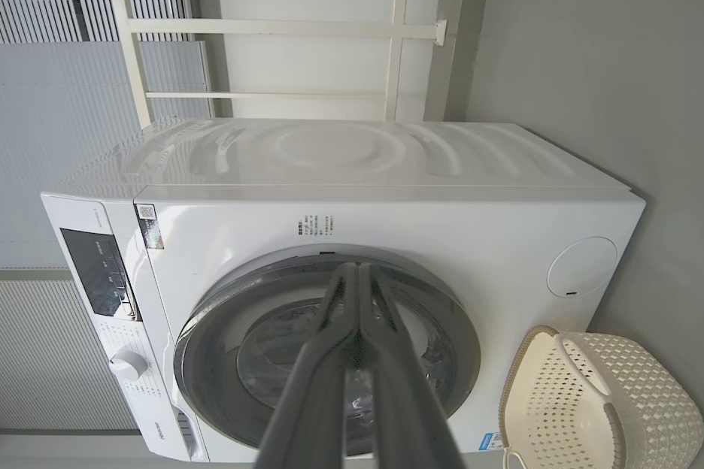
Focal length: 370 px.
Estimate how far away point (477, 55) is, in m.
1.040
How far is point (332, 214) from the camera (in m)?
0.443
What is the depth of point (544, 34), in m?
0.725
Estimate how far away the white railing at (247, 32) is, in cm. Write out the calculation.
Real size ≈ 88.9 cm
Endpoints: (119, 36), (446, 26)
Size in the image = √((446 − 119)² + (36 − 26)²) = 327 px
Distance = focal length × real size ÷ size in the image = 370 × 88.9 ÷ 327 = 100.6 cm
